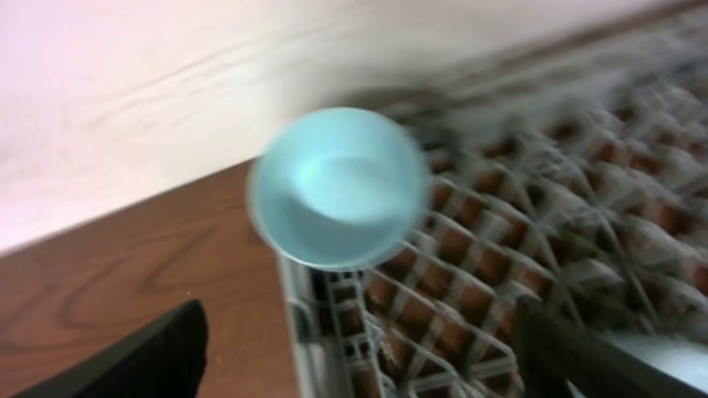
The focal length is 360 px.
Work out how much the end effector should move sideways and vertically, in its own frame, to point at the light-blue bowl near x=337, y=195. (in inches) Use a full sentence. The sideways and vertical offset from the gripper's axis to the light-blue bowl near x=337, y=195 is 0.5 in left and 1.9 in down.
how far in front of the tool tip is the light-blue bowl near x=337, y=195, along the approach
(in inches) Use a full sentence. In the pointing direction, the distance still to close between the jaws and the light-blue bowl is 7.6 in.
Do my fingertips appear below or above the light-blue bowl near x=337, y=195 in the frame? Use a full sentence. In the frame, the fingertips are below the light-blue bowl near x=337, y=195.
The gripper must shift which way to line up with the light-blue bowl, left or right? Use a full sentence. For alignment with the light-blue bowl, the direction of travel is left.
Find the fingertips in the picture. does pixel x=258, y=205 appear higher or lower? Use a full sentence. In the picture, pixel x=258, y=205 appears higher than the fingertips.
